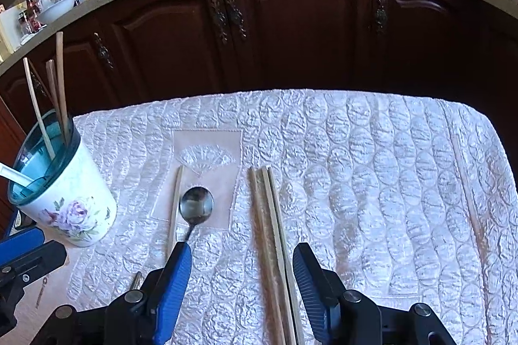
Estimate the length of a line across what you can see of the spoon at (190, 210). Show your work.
Actual span: about 3.7 cm
Edges: (179, 200), (203, 222)
Span in pixels = sqrt((203 - 179)^2 + (222 - 200)^2) = 33 px
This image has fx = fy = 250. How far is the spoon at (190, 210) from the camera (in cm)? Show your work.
Distance from the camera = focal length * actual span / span in pixels = 250 * 3.7 / 33 = 28.0 cm
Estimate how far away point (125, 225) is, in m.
0.280
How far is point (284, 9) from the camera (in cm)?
51.2
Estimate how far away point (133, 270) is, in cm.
24.1
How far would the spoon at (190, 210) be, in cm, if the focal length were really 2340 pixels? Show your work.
Distance from the camera = focal length * actual span / span in pixels = 2340 * 3.7 / 33 = 262.4 cm
